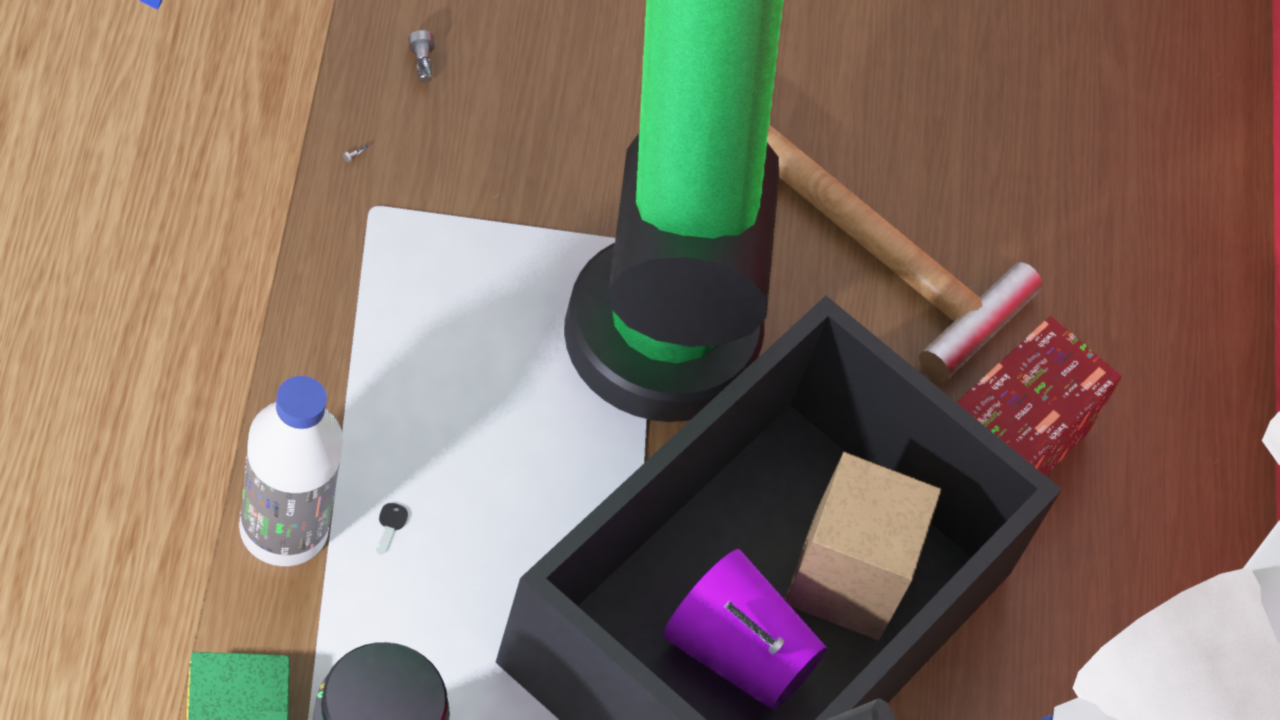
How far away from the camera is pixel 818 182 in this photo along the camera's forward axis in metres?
2.067

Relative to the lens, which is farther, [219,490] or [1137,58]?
[219,490]

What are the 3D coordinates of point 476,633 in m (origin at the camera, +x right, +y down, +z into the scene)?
(-0.105, 0.176, 1.861)

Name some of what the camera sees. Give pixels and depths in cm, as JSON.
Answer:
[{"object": "box", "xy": [862, 546], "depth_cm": 183.5}, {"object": "key", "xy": [390, 523], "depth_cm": 188.8}]

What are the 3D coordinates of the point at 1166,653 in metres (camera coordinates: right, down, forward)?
(0.232, 0.129, 1.273)

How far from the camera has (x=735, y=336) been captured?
1885 millimetres

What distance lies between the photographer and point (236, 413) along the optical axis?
9.308ft

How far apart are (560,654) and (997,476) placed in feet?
1.028

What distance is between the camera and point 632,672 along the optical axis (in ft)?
5.679

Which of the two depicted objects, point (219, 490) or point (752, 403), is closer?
point (752, 403)

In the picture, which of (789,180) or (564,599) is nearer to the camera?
(564,599)

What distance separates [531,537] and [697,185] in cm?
27.9

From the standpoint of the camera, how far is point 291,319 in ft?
6.438

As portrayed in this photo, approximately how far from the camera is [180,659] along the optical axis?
8.830 ft

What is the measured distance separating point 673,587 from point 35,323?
3.777 feet

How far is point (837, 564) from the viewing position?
1.843 metres

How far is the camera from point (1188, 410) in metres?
2.048

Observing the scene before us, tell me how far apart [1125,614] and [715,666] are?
30.5 cm
